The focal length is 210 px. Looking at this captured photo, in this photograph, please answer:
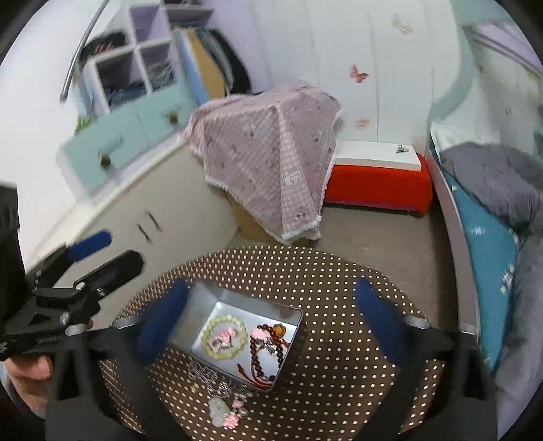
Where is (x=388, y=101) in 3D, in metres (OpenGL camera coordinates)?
(0.769, 0.781, -1.041)

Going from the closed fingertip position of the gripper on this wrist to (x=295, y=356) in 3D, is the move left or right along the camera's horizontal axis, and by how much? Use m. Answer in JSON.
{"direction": "right", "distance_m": 0.027}

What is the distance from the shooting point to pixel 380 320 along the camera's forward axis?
0.250 feet

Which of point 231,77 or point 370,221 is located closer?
point 231,77

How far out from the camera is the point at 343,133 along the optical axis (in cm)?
134.1

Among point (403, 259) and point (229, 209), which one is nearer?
point (403, 259)

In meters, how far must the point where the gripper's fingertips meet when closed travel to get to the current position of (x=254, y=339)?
0.158

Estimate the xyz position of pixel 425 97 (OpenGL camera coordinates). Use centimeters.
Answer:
(99.6, 79.6, -89.1)

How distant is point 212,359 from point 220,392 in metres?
0.049

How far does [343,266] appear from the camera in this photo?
0.293 meters

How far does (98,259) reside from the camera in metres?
0.560

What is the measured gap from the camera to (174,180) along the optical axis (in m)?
0.860

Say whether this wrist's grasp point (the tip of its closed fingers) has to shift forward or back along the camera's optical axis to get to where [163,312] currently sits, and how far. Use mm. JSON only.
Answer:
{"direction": "back", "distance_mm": 50}

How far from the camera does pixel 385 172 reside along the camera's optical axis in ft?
3.500

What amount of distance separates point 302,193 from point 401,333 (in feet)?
2.660

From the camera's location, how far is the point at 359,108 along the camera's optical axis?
116.5 centimetres

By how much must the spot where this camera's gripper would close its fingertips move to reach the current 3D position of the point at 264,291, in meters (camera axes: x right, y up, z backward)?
(-0.009, -0.067, -0.166)

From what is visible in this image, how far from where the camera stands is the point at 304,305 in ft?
0.867

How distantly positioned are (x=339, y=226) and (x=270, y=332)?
1150 millimetres

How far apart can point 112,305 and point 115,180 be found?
0.507m

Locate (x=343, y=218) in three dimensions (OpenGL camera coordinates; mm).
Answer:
(485, 20, -1332)

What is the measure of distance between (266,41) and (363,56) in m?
0.651

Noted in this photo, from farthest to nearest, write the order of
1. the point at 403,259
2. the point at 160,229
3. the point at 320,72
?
the point at 320,72 → the point at 403,259 → the point at 160,229

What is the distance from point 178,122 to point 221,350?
1029mm

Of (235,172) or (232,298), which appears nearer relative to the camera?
(232,298)

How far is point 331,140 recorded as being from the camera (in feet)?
3.752

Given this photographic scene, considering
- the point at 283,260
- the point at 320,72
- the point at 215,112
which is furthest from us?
the point at 320,72
